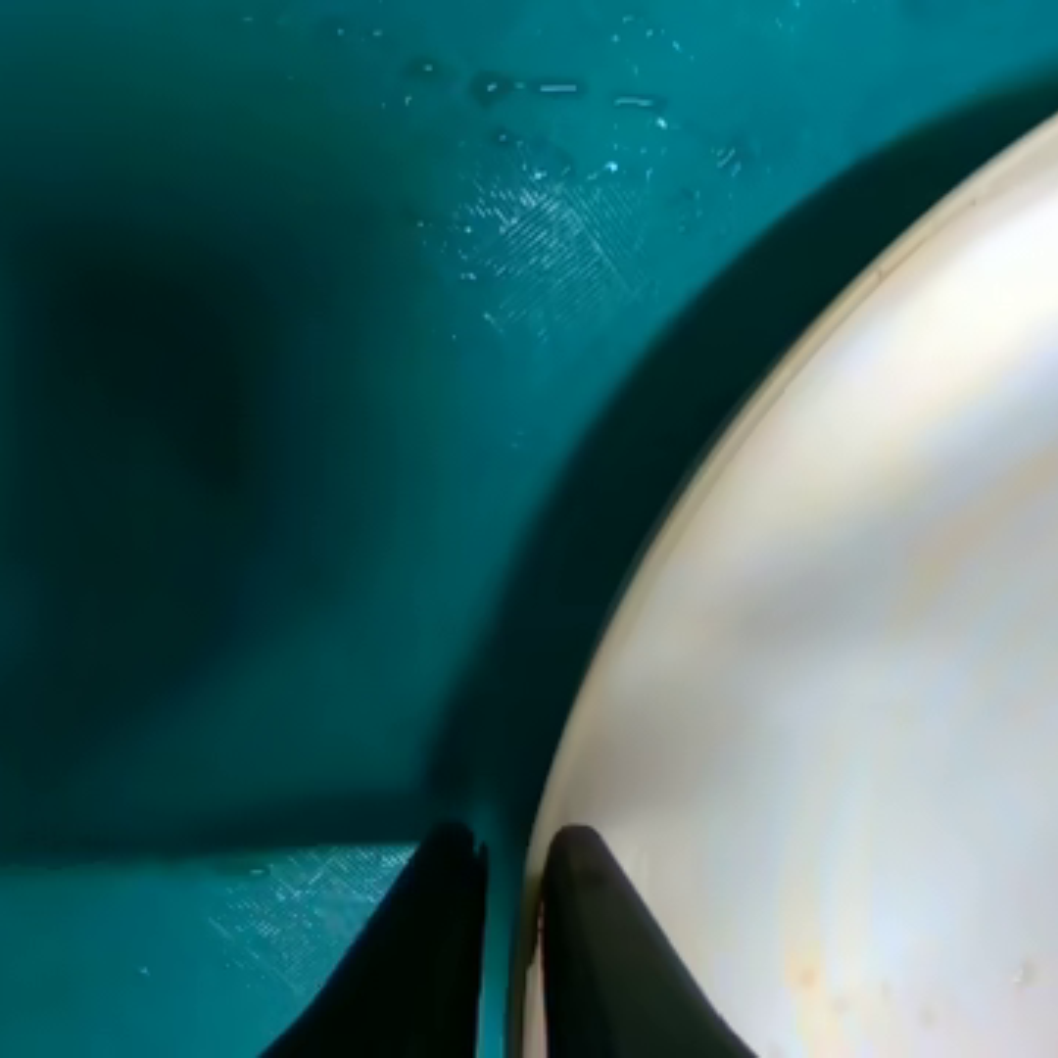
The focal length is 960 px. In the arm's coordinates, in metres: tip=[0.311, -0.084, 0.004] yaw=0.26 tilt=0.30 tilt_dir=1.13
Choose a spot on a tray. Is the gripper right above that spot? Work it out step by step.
Tray: at (10, 442)
Going straight down, the gripper lands at: (489, 837)
Offset right in the picture ≈ -0.044 m
Offset up in the picture ≈ 0.043 m
Picture right, in the arm's axes = (cos(yaw), sin(yaw)) = (cos(0.26), sin(0.26)) = (0.966, 0.257)
Picture up, in the arm's axes = (-sin(yaw), cos(yaw)) = (-0.257, 0.966)
Move = offset right · picture right + offset up · picture up = -0.044 · (0.966, 0.257) + 0.043 · (-0.257, 0.966) = (-0.054, 0.030) m
Goal = tip + move = (0.311, -0.084) + (-0.054, 0.030) = (0.257, -0.054) m
Distance to move = √((-0.054)² + 0.030²) = 0.062 m
Lined up (within 0.02 m)? 0.062 ≥ 0.02, so no
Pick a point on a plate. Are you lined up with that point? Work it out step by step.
Plate: at (1041, 648)
Going straight down, the gripper lands at: (489, 837)
Offset right in the picture ≈ 0.065 m
Offset up in the picture ≈ 0.017 m
Picture right, in the arm's axes = (cos(yaw), sin(yaw)) = (cos(0.26), sin(0.26)) = (0.966, 0.257)
Picture up, in the arm's axes = (-sin(yaw), cos(yaw)) = (-0.257, 0.966)
Move = offset right · picture right + offset up · picture up = 0.065 · (0.966, 0.257) + 0.017 · (-0.257, 0.966) = (0.058, 0.033) m
Goal = tip + move = (0.311, -0.084) + (0.058, 0.033) = (0.369, -0.051) m
Distance to move = √(0.058² + 0.033²) = 0.067 m
Lined up (within 0.02 m)? 0.067 ≥ 0.02, so no
